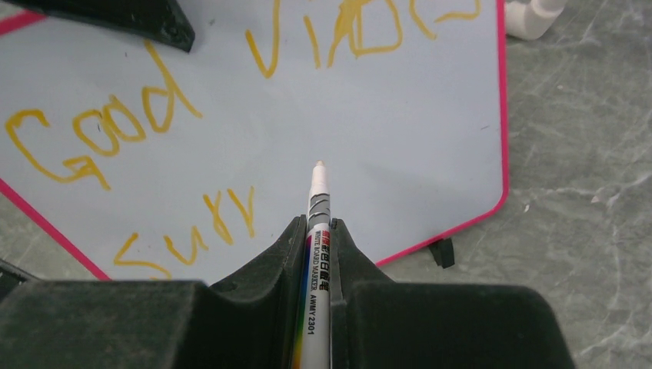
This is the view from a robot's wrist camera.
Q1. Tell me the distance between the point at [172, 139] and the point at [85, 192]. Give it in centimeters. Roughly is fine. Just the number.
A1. 7

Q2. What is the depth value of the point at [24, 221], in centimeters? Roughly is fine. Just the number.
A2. 37

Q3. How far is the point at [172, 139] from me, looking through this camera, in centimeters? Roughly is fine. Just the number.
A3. 22

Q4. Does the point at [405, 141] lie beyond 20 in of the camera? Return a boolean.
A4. false

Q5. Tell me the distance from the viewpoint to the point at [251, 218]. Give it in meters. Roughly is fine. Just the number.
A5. 0.26

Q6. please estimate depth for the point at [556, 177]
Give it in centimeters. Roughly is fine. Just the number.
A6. 36

